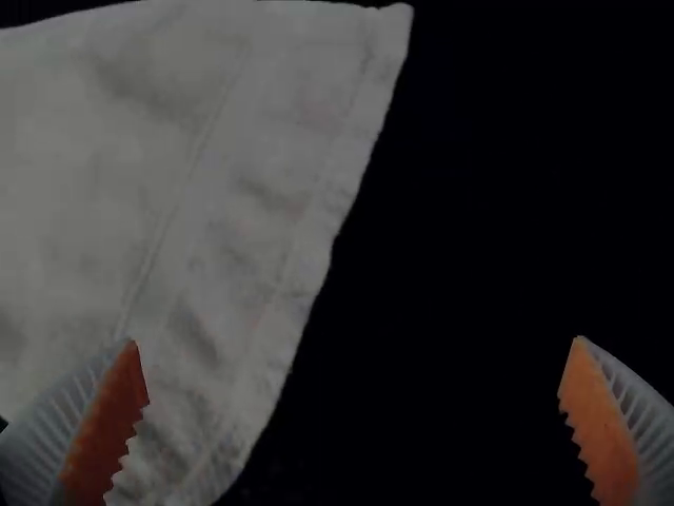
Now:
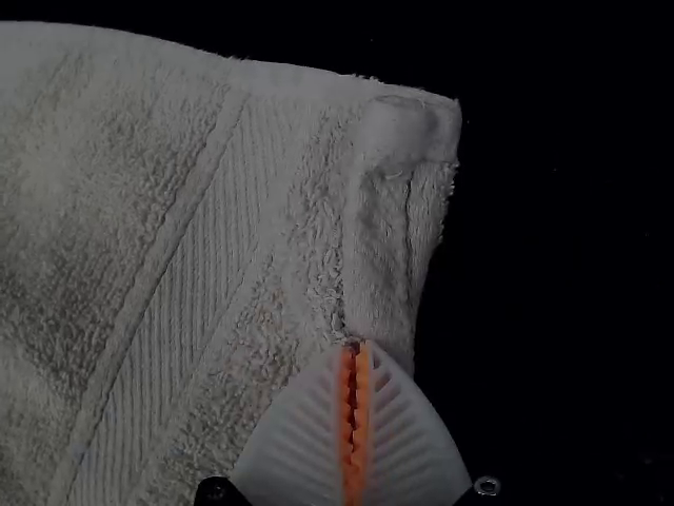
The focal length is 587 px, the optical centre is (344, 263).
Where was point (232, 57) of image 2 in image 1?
[258, 2]
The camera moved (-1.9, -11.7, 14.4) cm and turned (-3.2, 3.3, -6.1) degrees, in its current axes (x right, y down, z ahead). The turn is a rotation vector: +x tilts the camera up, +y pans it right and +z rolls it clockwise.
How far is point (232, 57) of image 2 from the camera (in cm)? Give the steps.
Match in image 1: (258, 2)
Lens distortion: too large to triangulate
Estimated depth: about 14.9 cm
